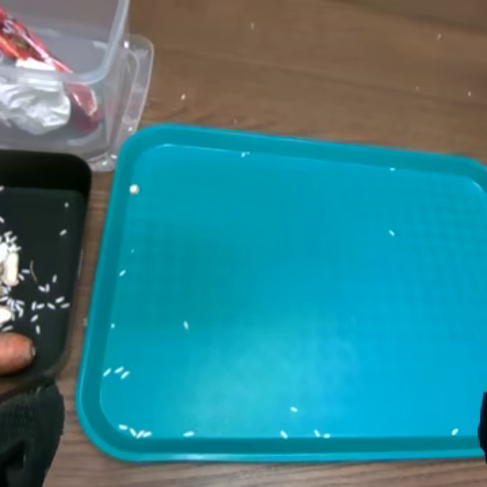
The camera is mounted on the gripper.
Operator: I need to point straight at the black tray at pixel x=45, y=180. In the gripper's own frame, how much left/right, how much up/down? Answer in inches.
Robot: Move 7.9 inches to the left and 1.8 inches down.
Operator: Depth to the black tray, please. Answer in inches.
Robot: 15.1 inches or so.
